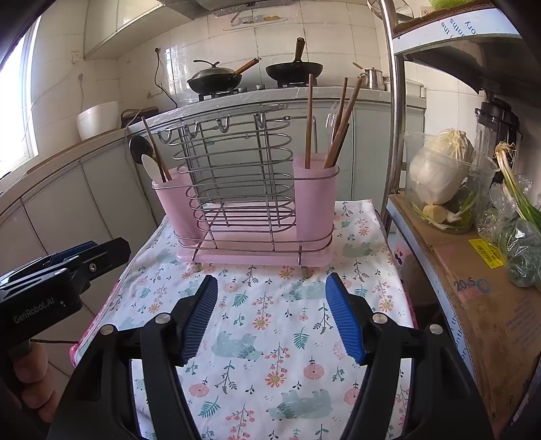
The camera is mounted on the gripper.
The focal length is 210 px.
Along the optical axis, the surface at (x=315, y=214) lies beyond the surface at (x=312, y=170) by 0.04 m.
Along the optical axis, the surface at (x=355, y=175) lies beyond the surface at (x=271, y=256) by 0.61 m.
Along the optical axis, the surface at (x=190, y=208) lies beyond the surface at (x=392, y=351) by 0.25 m.
The estimated depth of the surface at (x=174, y=80) from the camera is 1.18 m.
The surface at (x=190, y=208) and the surface at (x=271, y=256) sit about 0.14 m from each other.
The surface at (x=315, y=214) and the surface at (x=355, y=175) are 0.77 m apart.
